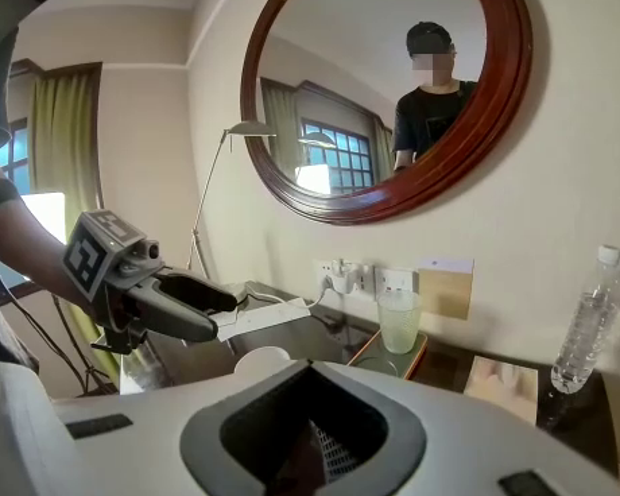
more distant: the surface at <481, 216> or the surface at <161, 202>: the surface at <161, 202>
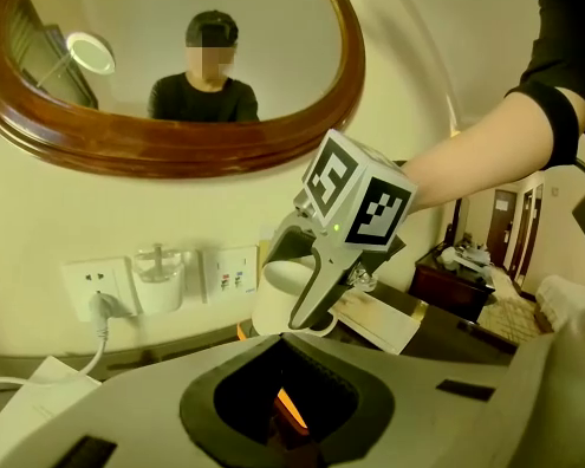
more distant: the surface at <212, 320> or the surface at <335, 287>: the surface at <212, 320>
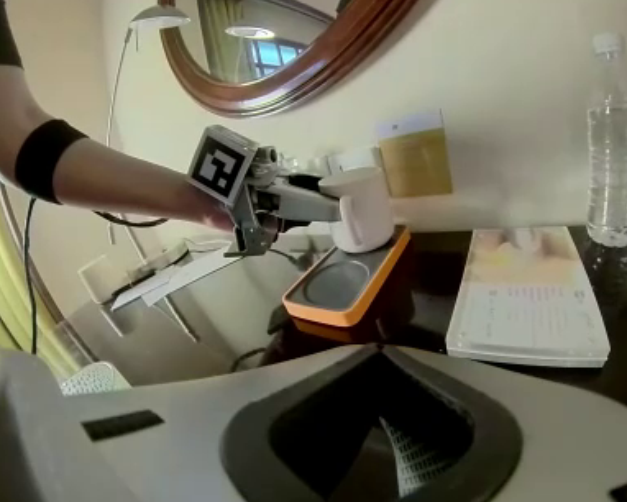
more distant: the surface at <235, 27> or the surface at <470, 284>: the surface at <235, 27>
